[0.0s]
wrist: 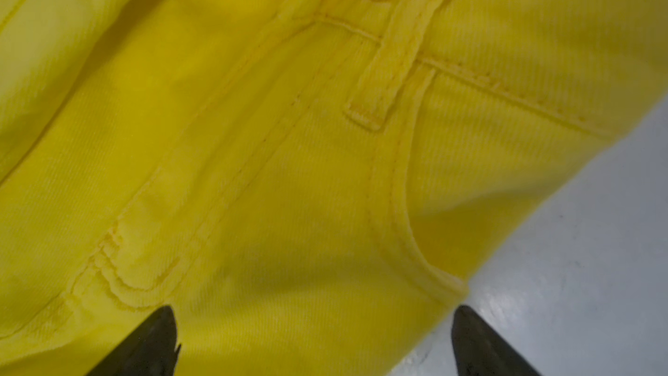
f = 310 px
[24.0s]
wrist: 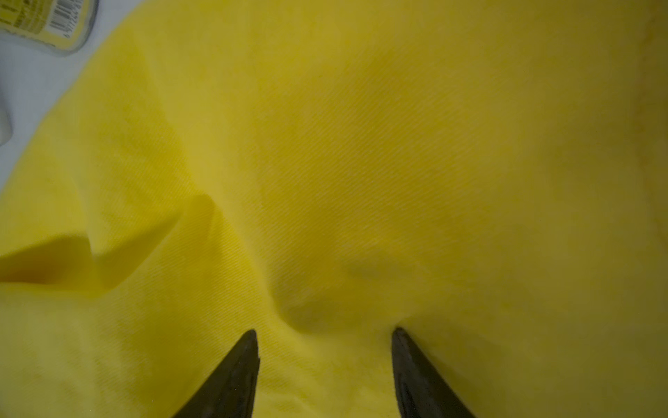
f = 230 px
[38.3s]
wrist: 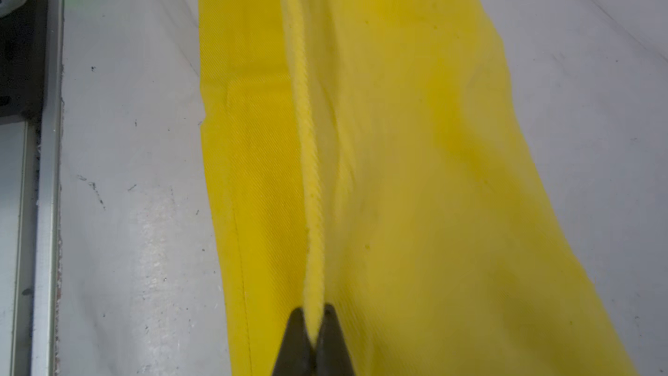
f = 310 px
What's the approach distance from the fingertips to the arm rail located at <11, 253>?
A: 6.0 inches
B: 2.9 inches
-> B
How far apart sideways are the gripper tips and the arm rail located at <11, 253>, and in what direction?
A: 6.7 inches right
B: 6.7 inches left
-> B
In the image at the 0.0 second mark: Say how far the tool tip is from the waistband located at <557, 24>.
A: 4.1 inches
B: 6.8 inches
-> A
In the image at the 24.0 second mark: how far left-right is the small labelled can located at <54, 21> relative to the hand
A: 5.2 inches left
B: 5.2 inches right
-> A
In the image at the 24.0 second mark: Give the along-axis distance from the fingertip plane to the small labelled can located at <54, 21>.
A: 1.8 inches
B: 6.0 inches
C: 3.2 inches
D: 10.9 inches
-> C
